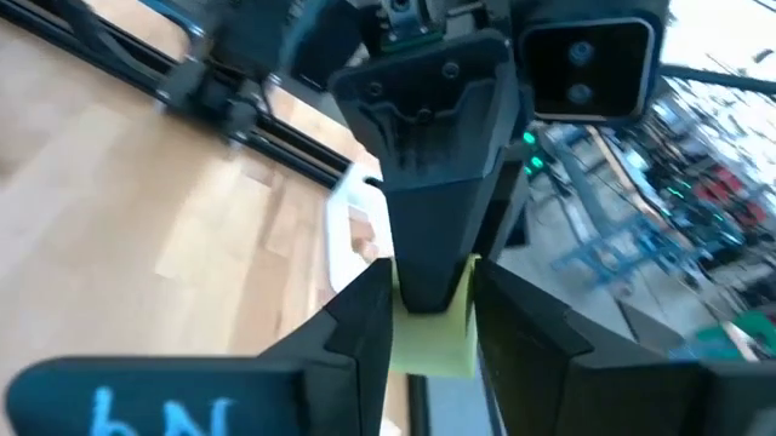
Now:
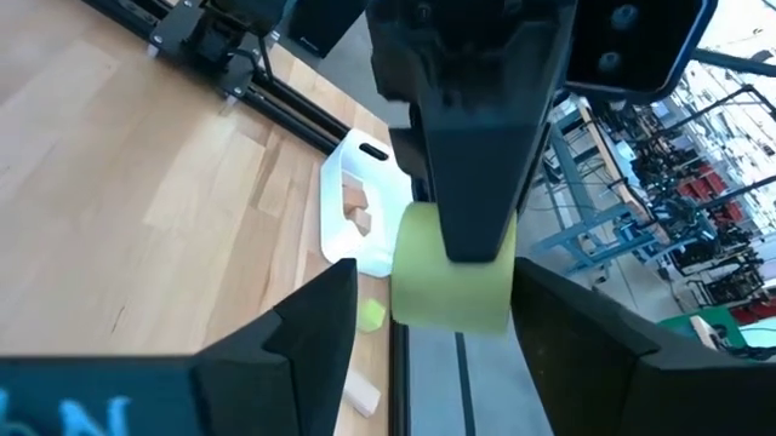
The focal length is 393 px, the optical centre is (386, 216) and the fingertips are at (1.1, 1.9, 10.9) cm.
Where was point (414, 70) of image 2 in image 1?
[375, 137]
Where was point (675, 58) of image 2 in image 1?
[640, 85]
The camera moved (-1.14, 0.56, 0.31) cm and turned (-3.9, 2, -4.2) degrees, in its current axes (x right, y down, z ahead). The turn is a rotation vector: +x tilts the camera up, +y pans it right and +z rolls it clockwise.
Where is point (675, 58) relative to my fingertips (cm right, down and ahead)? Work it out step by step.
In image 1: (640, 85)
Lens distortion: small
With the camera's turn undone = (640, 85) rotated by (3.9, -2, 4.2) degrees = (636, 77)
Parallax in x = 636 - 675 = -39 px
Pixels from centre = 636 - 386 = 250 px
Depth = (focal length · move right - pixels from centre · move ahead) / parallax = (393 · (-1.14) - 250 · 0.31) / (-39) = (-448.02 - 77.5) / (-39) = -525.52 / (-39) = 13.5 cm
Right of the camera ≈ 10.1 cm
Down from the camera ≈ -5.5 cm
From the fingertips = (right, down, depth) - fingertips = (10.1, -5.5, 13.5) - (1.1, 1.9, 10.9) = (9.0, -7.4, 2.6) cm
Between the fingers? no
